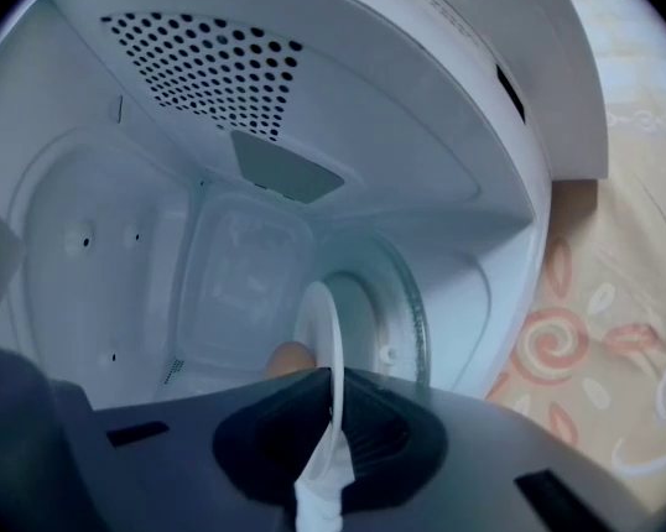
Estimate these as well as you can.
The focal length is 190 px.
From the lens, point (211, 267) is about 23.2cm away.
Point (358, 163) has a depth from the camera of 8.6cm.
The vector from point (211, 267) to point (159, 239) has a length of 8.3cm.
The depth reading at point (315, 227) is 26.3cm.
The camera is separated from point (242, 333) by 26.0cm.
